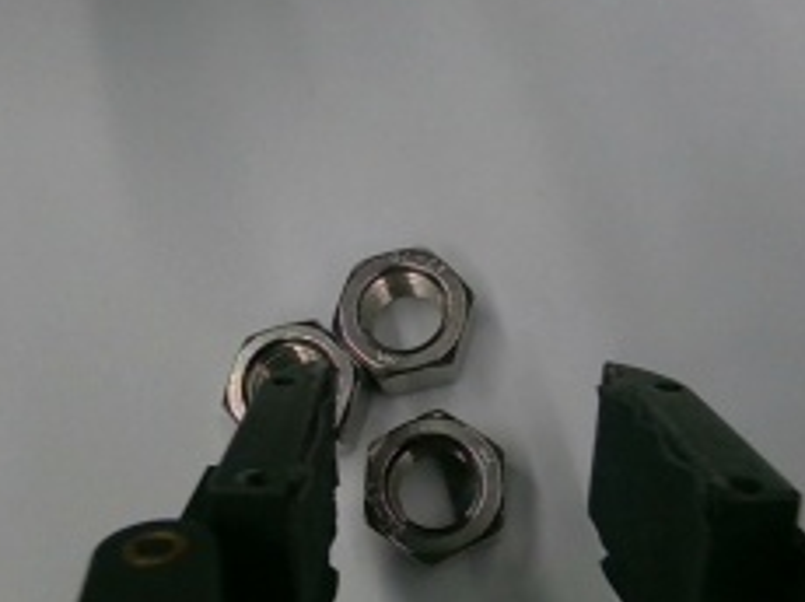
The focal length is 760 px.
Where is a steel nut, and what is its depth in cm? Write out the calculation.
Location: (435, 439)
Opposite edges: (434, 411), (434, 561)
Size in the image = 561 - 411 = 150 px
Actual size ≈ 2.3 cm
Depth = focal length × actual size / size in the image = 760 × 2.3 / 150 = 11.7 cm
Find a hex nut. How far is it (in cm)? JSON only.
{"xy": [292, 344], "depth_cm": 12.7}
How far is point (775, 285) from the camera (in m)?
0.127
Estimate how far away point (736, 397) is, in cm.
12.3
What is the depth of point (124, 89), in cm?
15.7
